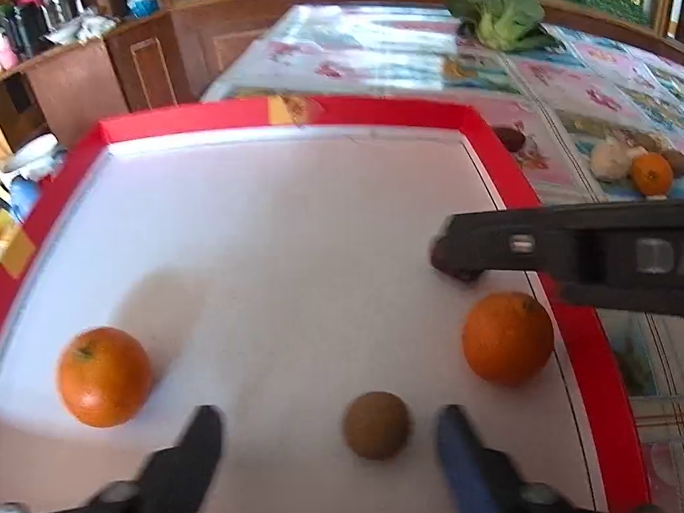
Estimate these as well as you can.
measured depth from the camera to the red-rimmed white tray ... 15 centimeters
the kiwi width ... 2 centimeters
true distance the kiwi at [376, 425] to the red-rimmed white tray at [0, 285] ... 18 centimeters
